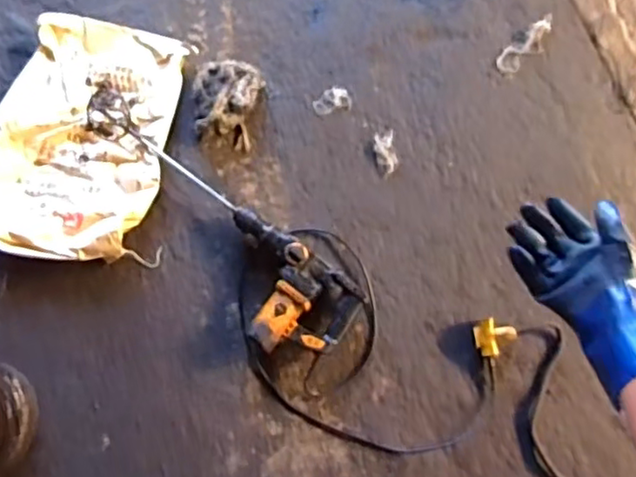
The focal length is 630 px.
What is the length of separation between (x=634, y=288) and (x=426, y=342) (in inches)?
36.37

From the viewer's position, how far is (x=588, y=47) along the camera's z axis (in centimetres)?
175.3

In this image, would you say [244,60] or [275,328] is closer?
[275,328]

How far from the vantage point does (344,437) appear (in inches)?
58.78

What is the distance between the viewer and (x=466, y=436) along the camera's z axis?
4.950 ft

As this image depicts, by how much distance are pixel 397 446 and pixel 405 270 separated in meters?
0.420

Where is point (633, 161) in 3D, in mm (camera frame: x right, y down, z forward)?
(816, -199, 1667)

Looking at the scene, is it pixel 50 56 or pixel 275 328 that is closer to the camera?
pixel 275 328

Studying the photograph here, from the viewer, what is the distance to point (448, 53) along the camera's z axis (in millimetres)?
1723

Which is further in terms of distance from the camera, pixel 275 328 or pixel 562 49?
pixel 562 49

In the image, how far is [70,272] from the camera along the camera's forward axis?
1.542 metres

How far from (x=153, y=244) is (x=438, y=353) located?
748 millimetres

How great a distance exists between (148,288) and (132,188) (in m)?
0.248

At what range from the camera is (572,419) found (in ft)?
4.994

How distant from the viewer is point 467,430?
150.9 cm

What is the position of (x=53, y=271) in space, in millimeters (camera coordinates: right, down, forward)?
(-654, 81, 1549)

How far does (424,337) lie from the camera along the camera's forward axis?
5.121 ft

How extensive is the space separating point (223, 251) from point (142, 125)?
0.387m

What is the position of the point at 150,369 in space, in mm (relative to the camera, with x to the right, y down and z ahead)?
(-404, 315, 1512)

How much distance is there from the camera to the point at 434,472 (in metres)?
1.489

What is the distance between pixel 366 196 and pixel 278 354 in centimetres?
45.7
